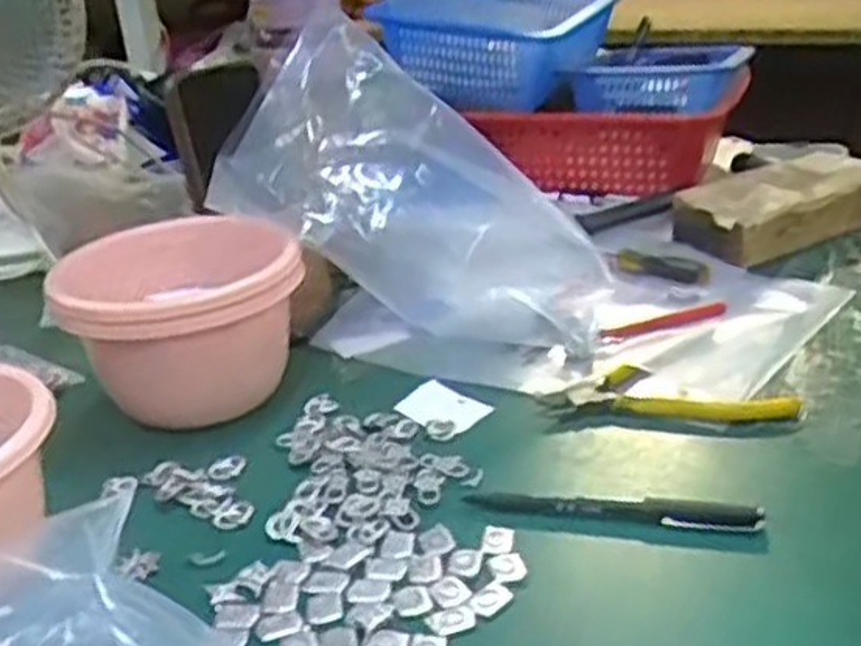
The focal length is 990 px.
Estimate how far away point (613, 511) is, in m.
0.506
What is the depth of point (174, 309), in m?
0.590
